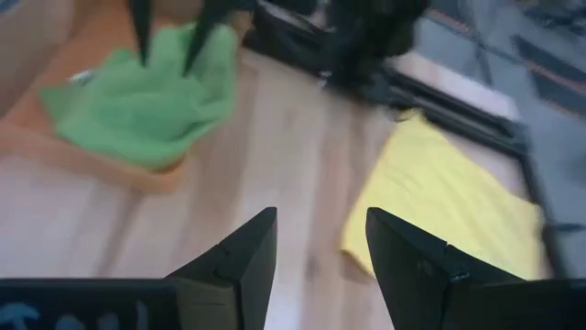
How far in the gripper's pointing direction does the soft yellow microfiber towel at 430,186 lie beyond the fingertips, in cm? About 30.9cm.
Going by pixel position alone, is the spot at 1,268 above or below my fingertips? Below.
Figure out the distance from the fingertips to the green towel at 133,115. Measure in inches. About 8.3in.
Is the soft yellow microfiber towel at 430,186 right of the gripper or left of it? Right.
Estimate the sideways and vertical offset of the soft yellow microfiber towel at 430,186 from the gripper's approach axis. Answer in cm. Right by 19.4cm, then down by 12.8cm.
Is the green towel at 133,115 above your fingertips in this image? Yes.
